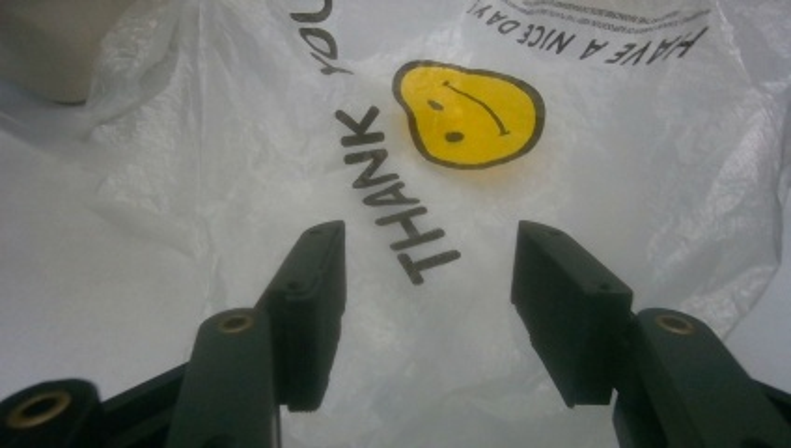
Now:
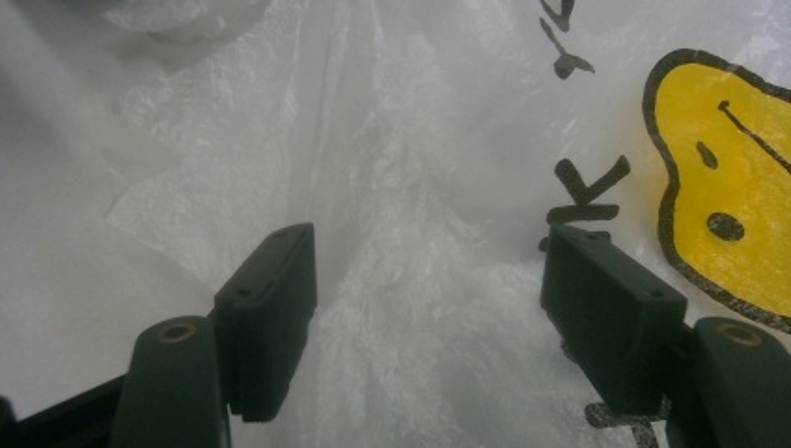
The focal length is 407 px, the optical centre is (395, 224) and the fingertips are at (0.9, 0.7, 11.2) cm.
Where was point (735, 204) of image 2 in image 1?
[459, 126]
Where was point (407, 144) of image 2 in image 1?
[255, 124]
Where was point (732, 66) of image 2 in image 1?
[445, 64]
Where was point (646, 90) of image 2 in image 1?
[393, 82]
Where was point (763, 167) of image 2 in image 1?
[474, 108]
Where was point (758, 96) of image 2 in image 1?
[464, 76]
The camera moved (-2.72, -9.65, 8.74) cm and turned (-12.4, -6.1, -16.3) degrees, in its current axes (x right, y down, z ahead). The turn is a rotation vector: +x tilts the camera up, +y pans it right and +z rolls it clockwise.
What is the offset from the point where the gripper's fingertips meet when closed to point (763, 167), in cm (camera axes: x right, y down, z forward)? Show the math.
In image 1: (474, 108)
Lens distortion: small
With the camera's turn undone = (474, 108) rotated by (12.4, 6.1, 16.3) degrees = (575, 38)
Disparity in x = 575 - 763 = -188 px
Pixels from centre = 575 - 395 = 180 px
Depth = (focal length × move right - pixels from centre × move ahead) / disparity = (407 × (-2.72) - 180 × 8.74) / (-188) = (-1107.04 - 1573.2) / (-188) = -2680.24 / (-188) = 14.3 cm
Right of the camera ≈ 13.1 cm
Down from the camera ≈ -2.0 cm
From the fingertips = (right, down, depth) - fingertips = (13.1, -2.0, 14.3) - (0.9, 0.7, 11.2) = (12.2, -2.7, 3.1) cm
Is that point where the fingertips would close? no
